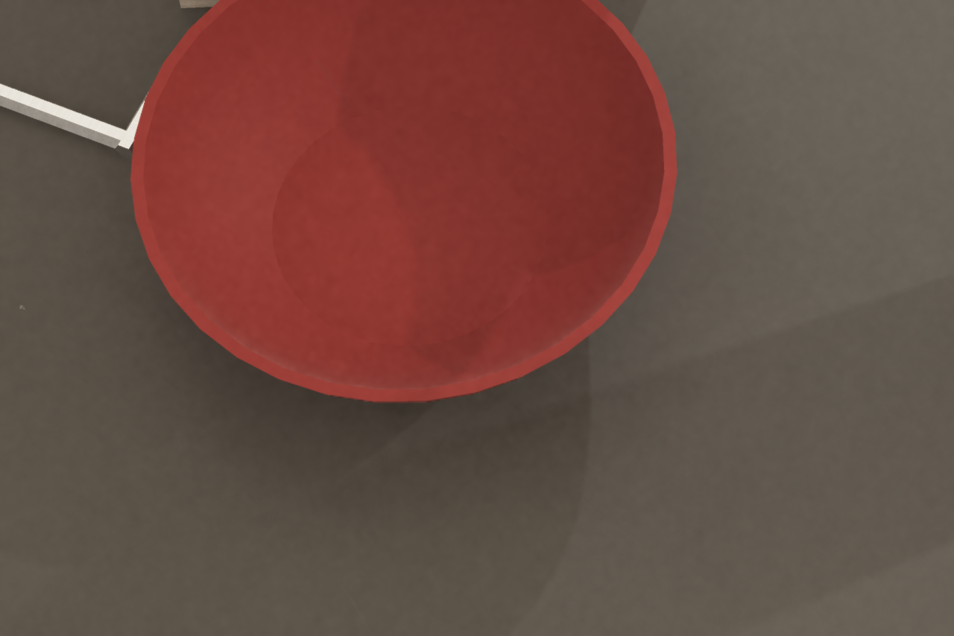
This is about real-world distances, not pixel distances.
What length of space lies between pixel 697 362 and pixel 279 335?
0.101m

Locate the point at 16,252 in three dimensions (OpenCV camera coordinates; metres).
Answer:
(-0.115, -0.017, 0.560)

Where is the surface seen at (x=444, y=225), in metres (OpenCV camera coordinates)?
(-0.008, -0.023, 0.557)

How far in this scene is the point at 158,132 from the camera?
537 millimetres

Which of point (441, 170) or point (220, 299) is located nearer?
point (220, 299)

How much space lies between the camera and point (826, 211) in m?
0.561

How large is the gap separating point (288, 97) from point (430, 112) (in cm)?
3.6

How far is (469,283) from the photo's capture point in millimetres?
549

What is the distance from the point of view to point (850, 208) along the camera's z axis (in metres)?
0.561

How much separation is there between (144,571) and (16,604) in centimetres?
3.0

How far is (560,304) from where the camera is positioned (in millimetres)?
536

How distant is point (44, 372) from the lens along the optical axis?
1.785 ft

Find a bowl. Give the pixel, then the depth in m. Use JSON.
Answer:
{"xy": [403, 186], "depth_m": 0.562}

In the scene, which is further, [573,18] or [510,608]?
[573,18]

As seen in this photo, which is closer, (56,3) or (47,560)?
(47,560)

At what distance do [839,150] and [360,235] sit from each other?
0.124 m

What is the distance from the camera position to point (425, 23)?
0.568 m

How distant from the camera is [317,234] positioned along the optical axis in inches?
21.89
